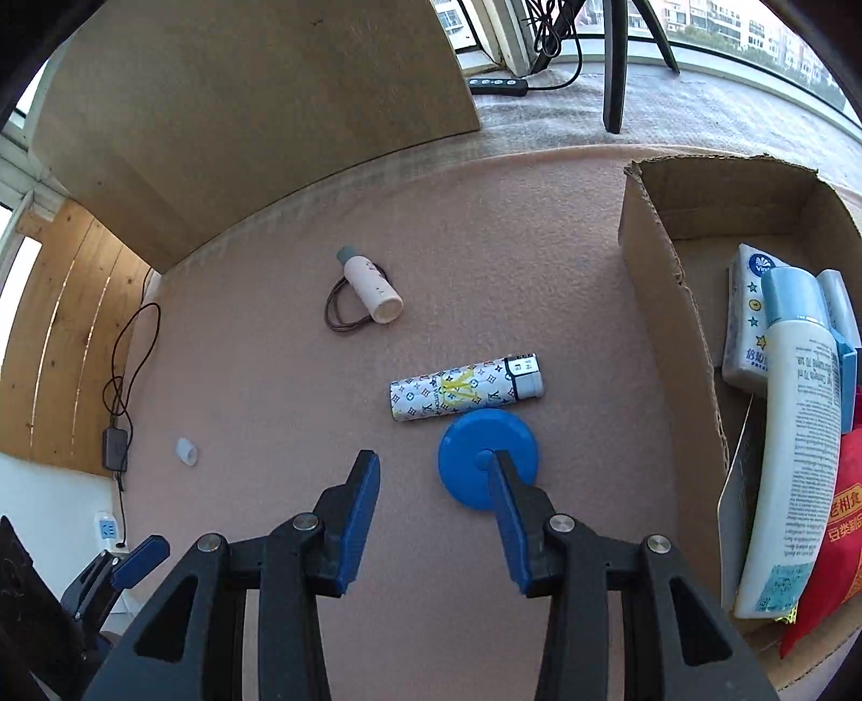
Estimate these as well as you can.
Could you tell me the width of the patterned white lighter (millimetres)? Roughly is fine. 22 mm.
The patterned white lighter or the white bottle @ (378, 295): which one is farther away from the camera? The white bottle.
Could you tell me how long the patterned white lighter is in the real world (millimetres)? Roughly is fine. 79 mm.
